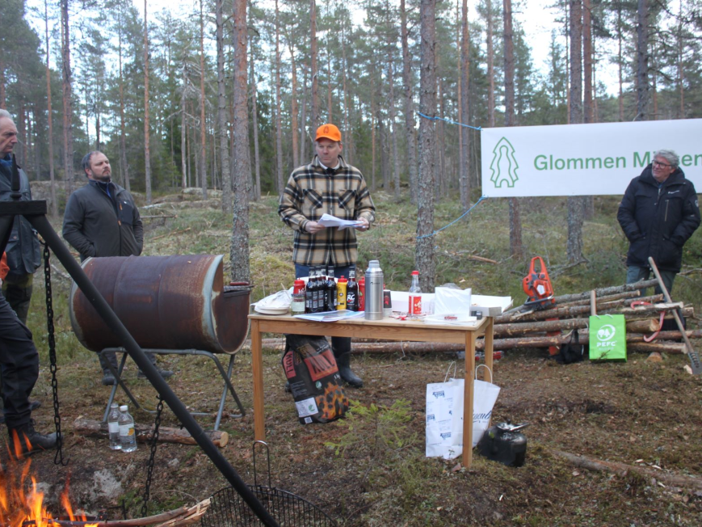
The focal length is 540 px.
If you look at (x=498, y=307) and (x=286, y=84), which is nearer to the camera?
(x=498, y=307)

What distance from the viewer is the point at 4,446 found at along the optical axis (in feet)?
12.3

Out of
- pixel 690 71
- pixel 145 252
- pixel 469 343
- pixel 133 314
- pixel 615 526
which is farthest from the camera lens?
pixel 690 71

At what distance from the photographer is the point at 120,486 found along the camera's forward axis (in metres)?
3.23

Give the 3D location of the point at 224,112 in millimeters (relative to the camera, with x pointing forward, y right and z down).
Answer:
(15596, -3656, -4353)

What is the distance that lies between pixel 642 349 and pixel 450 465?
3.18m

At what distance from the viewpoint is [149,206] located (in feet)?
73.6

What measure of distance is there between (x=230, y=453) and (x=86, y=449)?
0.99 metres

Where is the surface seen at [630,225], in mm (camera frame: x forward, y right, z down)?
(5647, 2997, -403)

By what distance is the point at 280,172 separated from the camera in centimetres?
2623

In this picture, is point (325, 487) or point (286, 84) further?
point (286, 84)

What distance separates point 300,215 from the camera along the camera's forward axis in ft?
14.2

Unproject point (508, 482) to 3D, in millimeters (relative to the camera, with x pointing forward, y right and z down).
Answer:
(2965, 880, 1220)

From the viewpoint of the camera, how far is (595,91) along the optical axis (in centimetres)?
3143

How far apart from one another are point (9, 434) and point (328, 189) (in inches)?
110

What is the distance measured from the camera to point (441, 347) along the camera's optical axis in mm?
5799

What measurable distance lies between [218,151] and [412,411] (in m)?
44.1

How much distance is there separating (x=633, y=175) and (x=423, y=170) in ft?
8.83

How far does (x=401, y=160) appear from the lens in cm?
4825

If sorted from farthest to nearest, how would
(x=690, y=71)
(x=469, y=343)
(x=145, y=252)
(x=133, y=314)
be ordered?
1. (x=690, y=71)
2. (x=145, y=252)
3. (x=133, y=314)
4. (x=469, y=343)

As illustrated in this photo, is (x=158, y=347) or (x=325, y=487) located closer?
(x=325, y=487)

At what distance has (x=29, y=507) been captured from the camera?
254 centimetres

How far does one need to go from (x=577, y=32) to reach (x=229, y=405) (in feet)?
31.9
